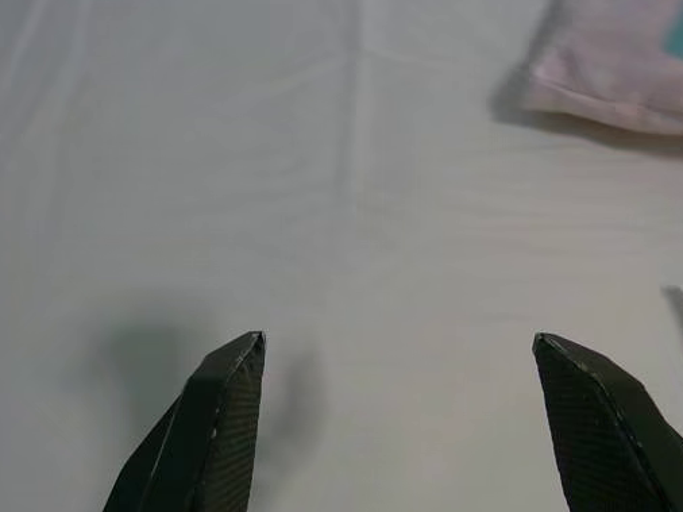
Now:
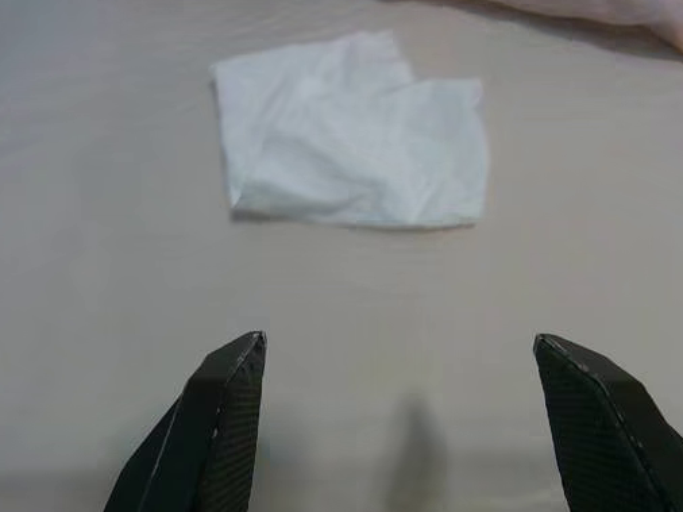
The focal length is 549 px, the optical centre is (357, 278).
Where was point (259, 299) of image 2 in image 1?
out of view
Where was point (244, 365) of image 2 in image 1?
on the gripper
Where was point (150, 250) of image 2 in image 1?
hidden
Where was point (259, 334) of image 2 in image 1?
on the gripper
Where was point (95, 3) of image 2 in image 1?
[494, 139]
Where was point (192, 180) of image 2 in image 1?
[667, 404]
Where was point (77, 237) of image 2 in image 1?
hidden
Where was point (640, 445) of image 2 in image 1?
on the gripper
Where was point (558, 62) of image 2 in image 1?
out of view
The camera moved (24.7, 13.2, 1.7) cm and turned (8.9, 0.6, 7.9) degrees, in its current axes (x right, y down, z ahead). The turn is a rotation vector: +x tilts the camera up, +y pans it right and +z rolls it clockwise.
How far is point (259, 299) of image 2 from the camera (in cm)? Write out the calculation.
In image 1: out of view, so can't triangulate
Depth by eye ≈ 22.0 cm
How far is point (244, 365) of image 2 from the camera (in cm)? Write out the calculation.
In image 1: it moves with the camera, so can't triangulate
Depth by eye ≈ 9.8 cm
